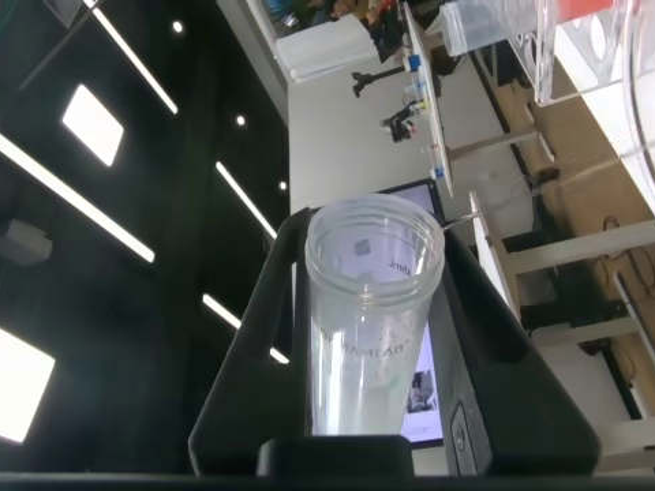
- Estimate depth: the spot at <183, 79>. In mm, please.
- 5065 millimetres
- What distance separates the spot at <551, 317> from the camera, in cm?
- 282.9 centimetres
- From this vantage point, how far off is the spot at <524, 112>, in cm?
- 334.2 centimetres
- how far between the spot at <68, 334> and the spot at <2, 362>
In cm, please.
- 77.4 centimetres
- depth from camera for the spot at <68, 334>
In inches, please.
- 132.8 inches
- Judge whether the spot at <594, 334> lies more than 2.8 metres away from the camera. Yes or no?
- no
